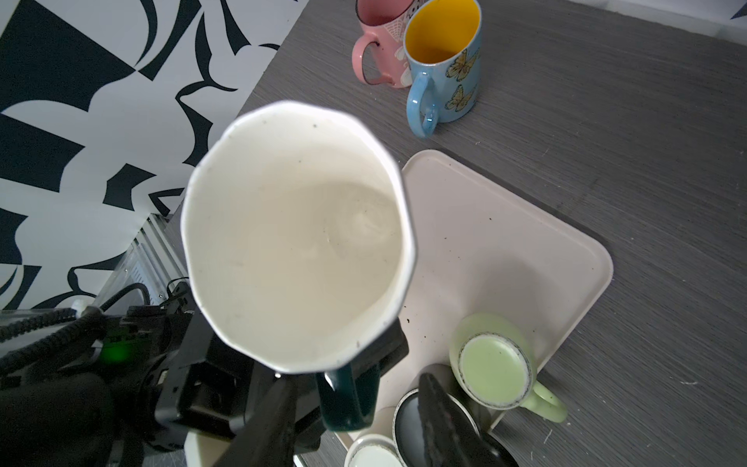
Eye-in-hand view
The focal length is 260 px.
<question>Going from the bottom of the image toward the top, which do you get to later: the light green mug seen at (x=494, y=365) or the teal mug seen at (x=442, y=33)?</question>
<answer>the teal mug</answer>
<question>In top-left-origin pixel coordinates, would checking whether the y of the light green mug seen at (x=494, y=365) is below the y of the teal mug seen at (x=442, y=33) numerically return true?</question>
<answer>no</answer>
